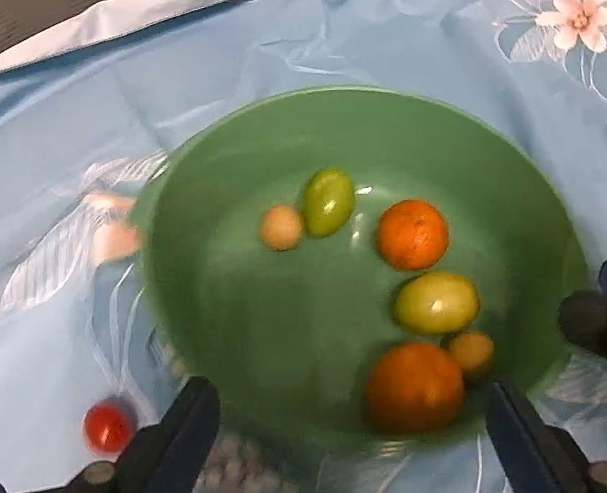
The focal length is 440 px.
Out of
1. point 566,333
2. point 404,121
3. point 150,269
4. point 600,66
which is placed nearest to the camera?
point 566,333

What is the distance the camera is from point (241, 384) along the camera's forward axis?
0.209 metres

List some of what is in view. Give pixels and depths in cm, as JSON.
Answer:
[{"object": "green bowl", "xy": [541, 204], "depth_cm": 20.7}, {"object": "blue floral cloth", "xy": [428, 18], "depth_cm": 50.4}]

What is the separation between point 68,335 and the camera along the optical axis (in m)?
0.230

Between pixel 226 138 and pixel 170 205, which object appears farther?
pixel 226 138

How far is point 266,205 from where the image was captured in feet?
0.892

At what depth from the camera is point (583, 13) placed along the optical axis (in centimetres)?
42.4

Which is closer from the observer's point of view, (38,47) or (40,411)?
(40,411)

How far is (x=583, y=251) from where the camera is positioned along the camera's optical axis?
0.571ft

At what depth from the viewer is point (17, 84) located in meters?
0.386

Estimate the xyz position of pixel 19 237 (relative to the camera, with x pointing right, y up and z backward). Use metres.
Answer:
(-0.212, 0.010, -0.275)

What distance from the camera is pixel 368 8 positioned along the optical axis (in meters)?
0.482

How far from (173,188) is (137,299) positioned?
0.060m

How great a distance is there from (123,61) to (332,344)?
1.272 feet

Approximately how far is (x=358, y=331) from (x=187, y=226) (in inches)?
4.23

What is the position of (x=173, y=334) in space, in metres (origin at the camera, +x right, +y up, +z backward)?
(-0.048, -0.031, -0.154)

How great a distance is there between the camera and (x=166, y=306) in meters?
0.167

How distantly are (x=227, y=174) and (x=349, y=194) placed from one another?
0.251 ft
